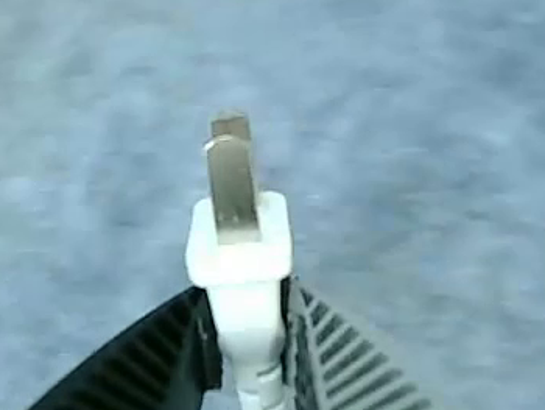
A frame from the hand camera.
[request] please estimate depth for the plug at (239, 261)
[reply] The depth is 10.7 cm.
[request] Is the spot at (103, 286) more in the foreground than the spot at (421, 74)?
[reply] no
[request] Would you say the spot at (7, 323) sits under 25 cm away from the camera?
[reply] yes
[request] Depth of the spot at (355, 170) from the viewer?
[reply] Around 13.2 cm.
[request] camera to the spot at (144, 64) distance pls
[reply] Approximately 12.5 cm.
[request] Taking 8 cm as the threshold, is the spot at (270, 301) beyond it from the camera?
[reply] yes
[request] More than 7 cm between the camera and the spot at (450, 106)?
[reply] yes
